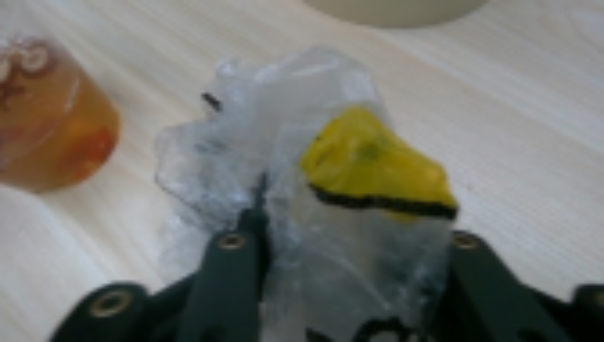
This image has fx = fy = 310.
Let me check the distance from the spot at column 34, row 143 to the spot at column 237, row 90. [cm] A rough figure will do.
6
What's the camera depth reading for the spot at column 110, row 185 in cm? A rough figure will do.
12
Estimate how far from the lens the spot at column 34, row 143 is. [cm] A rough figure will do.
9
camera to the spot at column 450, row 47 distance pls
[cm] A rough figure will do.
14
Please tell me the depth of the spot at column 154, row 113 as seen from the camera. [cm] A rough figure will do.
13
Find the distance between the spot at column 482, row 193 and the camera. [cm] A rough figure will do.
11
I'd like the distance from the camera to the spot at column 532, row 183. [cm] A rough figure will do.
12
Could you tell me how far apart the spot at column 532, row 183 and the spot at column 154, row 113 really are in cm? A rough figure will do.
15
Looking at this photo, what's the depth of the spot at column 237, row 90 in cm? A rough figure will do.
10
